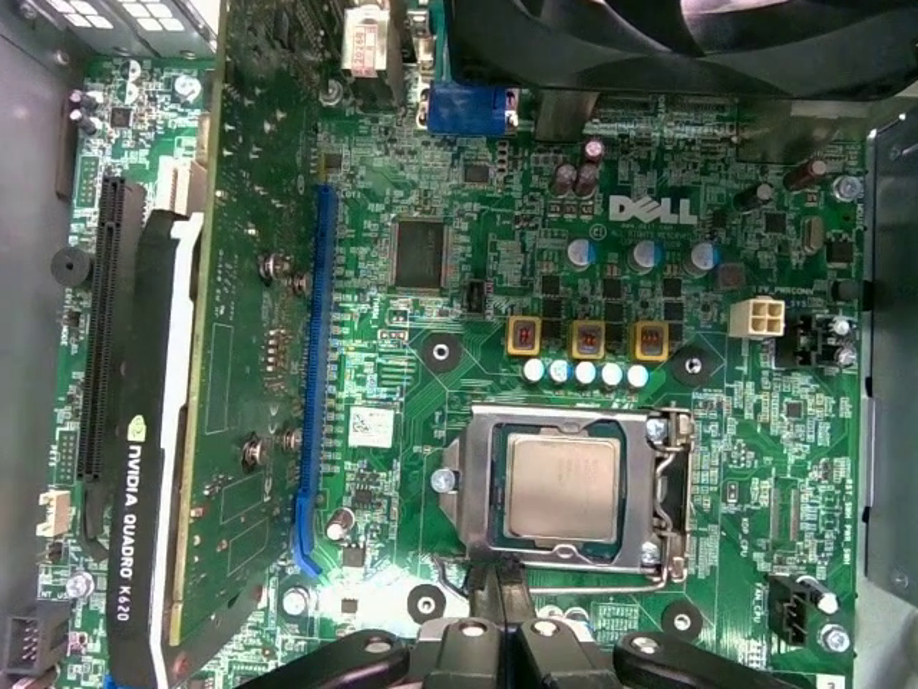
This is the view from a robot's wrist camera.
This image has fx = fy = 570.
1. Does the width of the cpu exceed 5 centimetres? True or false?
false
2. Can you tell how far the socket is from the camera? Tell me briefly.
The camera is 16.4 centimetres from the socket.
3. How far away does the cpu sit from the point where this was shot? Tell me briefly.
I'd say 16.2 centimetres.
